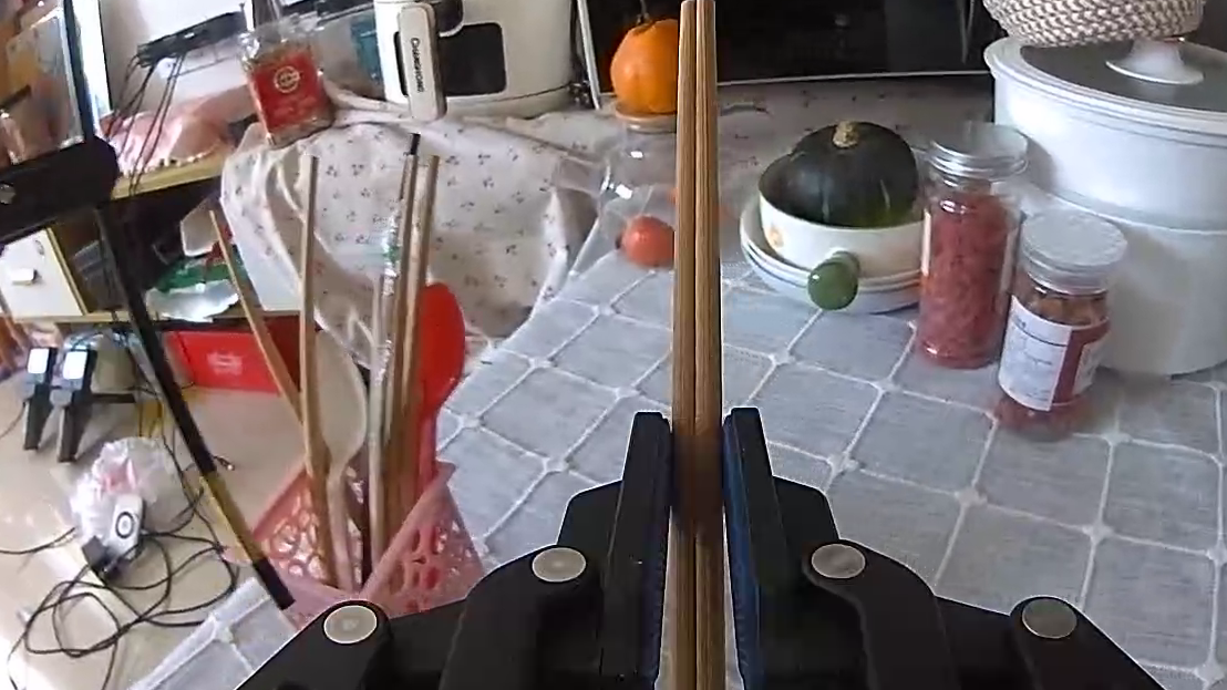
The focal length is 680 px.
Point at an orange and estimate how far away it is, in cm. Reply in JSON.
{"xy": [647, 67], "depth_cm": 48.2}
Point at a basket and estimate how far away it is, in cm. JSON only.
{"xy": [414, 548], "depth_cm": 22.1}
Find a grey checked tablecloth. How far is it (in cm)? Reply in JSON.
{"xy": [1140, 532], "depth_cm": 27.4}
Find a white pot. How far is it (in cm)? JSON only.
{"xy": [1151, 233], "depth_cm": 31.4}
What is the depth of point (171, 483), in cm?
73.5
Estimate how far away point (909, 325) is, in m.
0.456
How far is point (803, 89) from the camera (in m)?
0.612
